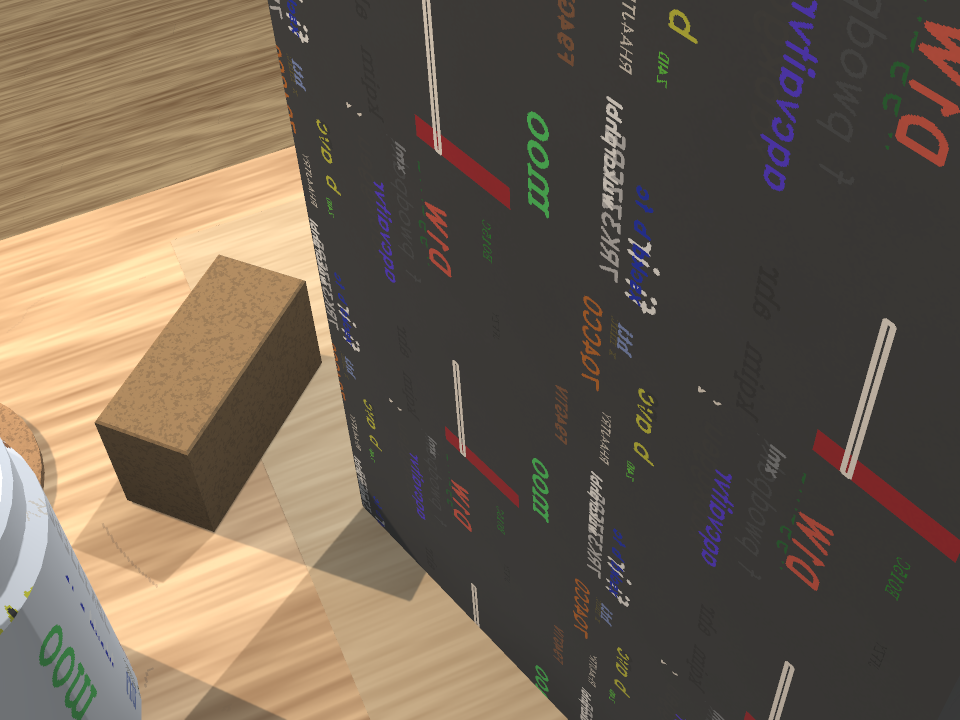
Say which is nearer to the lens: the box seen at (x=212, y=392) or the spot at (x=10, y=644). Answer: spot at (x=10, y=644)
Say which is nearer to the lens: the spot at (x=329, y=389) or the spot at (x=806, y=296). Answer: spot at (x=806, y=296)
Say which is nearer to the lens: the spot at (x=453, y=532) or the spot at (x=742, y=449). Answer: spot at (x=742, y=449)
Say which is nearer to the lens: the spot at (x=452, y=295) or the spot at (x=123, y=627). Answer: spot at (x=452, y=295)
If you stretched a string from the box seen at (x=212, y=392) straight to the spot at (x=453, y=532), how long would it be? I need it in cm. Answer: 9.7
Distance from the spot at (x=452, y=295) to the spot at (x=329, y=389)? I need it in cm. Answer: 19.6
